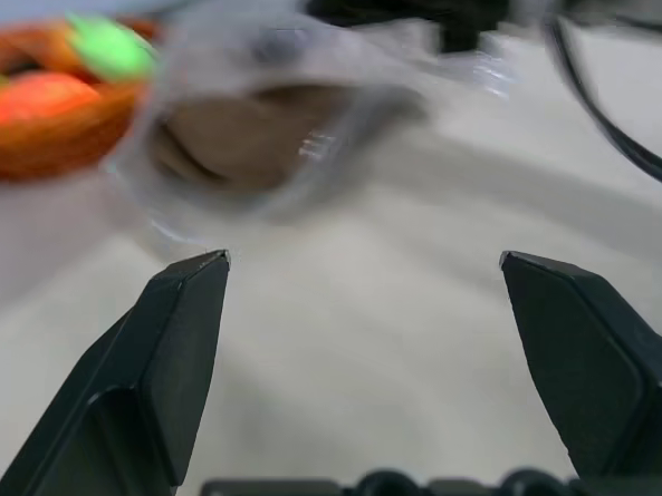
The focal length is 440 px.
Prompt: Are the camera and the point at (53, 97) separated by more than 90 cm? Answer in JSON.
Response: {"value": false}

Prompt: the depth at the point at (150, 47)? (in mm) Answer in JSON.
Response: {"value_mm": 420}

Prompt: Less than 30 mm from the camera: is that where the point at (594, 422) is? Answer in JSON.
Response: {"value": false}

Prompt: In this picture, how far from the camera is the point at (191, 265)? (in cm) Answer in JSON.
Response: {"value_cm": 8.6}

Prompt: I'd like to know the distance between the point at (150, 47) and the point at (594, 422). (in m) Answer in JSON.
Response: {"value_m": 0.469}

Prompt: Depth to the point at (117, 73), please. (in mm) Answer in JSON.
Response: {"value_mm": 399}

